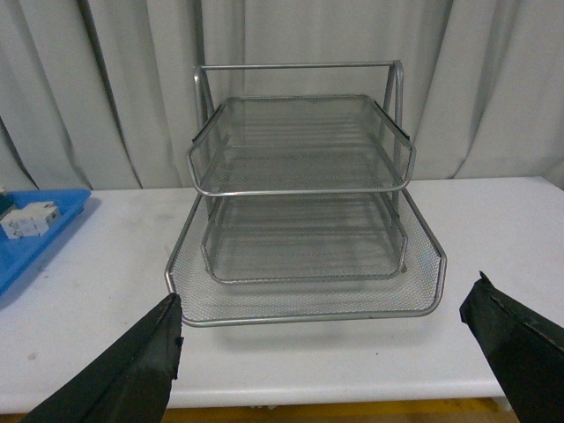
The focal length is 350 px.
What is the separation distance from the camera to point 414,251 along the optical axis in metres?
0.375

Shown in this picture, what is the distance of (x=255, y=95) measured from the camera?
0.641m

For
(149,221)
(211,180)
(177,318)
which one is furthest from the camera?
(149,221)

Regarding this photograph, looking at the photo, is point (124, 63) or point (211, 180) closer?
point (211, 180)

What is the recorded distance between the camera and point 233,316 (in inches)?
12.68

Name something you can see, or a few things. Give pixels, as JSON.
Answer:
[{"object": "rack", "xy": [305, 204]}]

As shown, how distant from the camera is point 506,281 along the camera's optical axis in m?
0.490

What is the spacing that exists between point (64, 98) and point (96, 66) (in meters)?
0.085

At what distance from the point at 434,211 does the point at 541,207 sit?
0.206 m

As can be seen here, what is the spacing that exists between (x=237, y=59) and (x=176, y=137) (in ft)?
0.608

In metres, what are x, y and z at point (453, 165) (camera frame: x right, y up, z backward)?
(0.355, 0.105, -0.726)

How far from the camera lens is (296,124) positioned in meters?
0.672

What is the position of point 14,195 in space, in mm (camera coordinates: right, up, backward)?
(-555, 43, -720)

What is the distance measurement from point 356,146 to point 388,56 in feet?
0.559

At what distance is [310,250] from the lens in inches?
21.96

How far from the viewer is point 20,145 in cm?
69.8

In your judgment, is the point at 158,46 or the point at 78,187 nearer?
the point at 158,46

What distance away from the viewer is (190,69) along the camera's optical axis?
609 mm
